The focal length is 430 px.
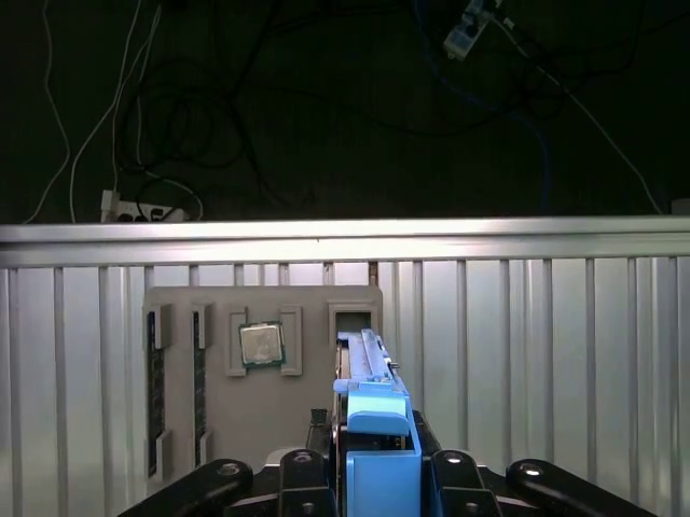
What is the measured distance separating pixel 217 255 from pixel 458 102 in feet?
3.49

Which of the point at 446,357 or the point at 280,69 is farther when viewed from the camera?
the point at 280,69

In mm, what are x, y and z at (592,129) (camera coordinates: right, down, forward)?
(730, -397, 1246)

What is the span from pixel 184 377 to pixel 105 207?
988 mm

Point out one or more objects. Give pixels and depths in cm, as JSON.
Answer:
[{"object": "disk", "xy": [370, 365], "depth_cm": 16.9}]

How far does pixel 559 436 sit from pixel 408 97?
105.2cm

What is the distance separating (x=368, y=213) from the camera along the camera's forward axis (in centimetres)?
122.5

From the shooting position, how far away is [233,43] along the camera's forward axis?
120.6 cm

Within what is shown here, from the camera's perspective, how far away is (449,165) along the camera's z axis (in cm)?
123.3

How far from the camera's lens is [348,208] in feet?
4.01

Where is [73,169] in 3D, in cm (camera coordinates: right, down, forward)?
(-77.3, -26.9, 120.2)

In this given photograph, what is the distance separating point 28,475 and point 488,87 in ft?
4.30

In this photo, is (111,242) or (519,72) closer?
(111,242)

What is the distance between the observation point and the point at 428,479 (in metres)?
0.11

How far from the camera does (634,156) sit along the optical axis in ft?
4.11

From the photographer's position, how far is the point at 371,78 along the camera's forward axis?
122.0 cm

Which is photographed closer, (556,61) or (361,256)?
(361,256)

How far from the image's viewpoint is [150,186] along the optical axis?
1206mm
